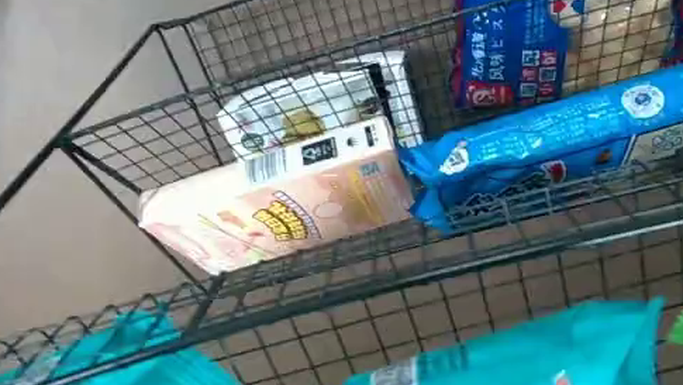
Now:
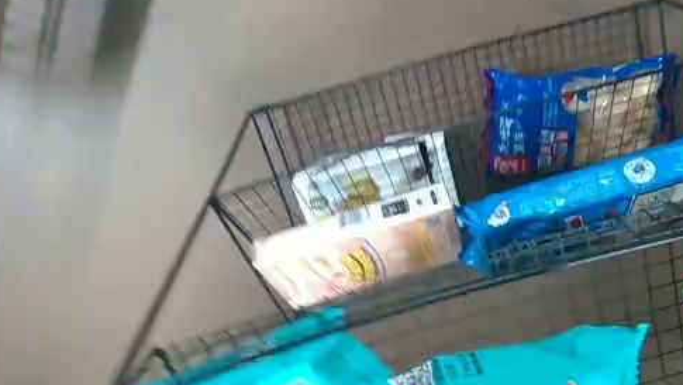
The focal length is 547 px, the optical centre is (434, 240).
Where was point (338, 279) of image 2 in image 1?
[257, 240]
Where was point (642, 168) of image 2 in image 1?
[647, 98]
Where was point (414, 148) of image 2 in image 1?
[363, 72]
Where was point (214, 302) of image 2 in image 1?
[146, 255]
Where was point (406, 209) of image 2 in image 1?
[333, 152]
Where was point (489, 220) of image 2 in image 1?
[442, 167]
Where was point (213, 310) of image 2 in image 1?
[146, 265]
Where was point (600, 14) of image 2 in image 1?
out of view
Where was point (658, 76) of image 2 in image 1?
out of view
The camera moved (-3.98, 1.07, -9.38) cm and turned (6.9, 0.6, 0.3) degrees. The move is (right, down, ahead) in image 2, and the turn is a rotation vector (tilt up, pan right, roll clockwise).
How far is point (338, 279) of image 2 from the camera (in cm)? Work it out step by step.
Same point in image 1: (257, 240)
Lens distortion: small
With the camera's turn undone = (257, 240) rotated by (-6.9, -0.6, -0.3) degrees = (249, 307)
Shift in x = 249 − 338 = -89 px
Pixels from centre = 249 − 434 = -185 px
Depth = (focal length × move right − pixels from centre × move ahead) ÷ shift = (547 × (-3.98) − (-185) × (-9.38)) ÷ (-89) = (-2177.06 − 1735.3) ÷ (-89) = -3912.36 ÷ (-89) = 44.0 cm
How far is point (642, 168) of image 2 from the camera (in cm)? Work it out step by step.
Same point in image 1: (647, 98)
Lens distortion: small
With the camera's turn undone = (647, 98) rotated by (-6.9, -0.6, -0.3) degrees = (635, 166)
Shift in x = 635 − 642 = -7 px, too small to triangulate
Depth by eye ≈ 40.3 cm
